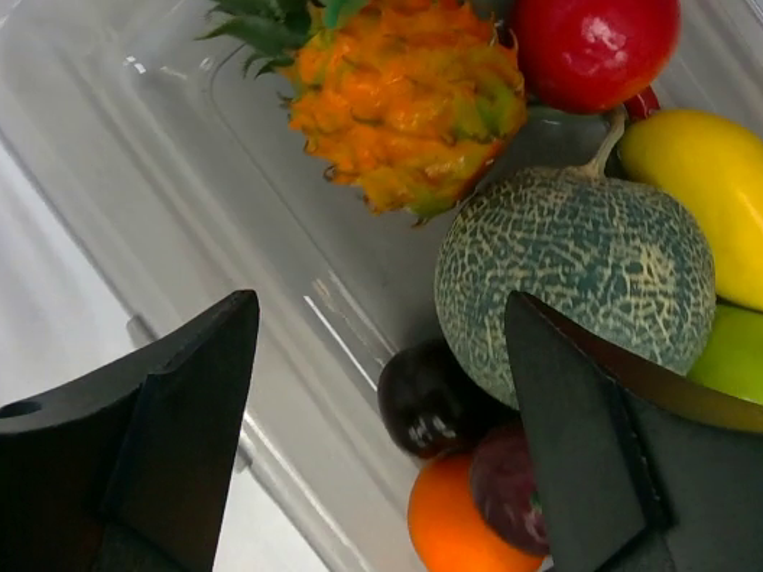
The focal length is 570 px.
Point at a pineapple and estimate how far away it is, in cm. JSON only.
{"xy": [409, 111], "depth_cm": 22.2}
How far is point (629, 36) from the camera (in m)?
0.238
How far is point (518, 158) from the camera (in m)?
0.317
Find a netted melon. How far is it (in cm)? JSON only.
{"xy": [575, 276], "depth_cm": 20.4}
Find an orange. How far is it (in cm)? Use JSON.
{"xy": [460, 520], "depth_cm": 27.8}
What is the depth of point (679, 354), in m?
0.207
